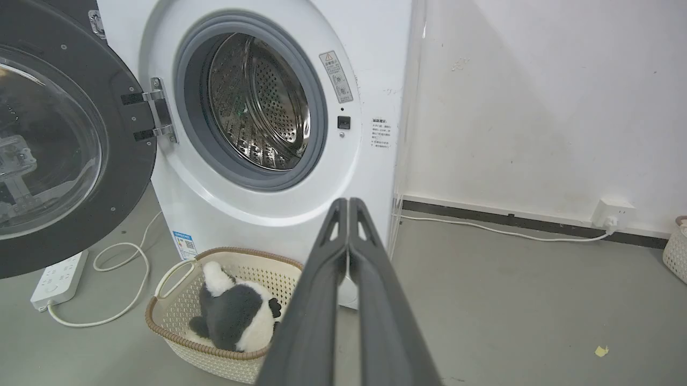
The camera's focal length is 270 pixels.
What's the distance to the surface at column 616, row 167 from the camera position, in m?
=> 0.788 m
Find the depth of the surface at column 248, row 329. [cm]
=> 51.2 cm
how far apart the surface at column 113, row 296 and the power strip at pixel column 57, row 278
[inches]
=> 8.0 in
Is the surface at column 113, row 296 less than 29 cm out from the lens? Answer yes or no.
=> no
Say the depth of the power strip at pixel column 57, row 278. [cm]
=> 72.1 cm
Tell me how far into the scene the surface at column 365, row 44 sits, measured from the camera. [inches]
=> 14.7 in
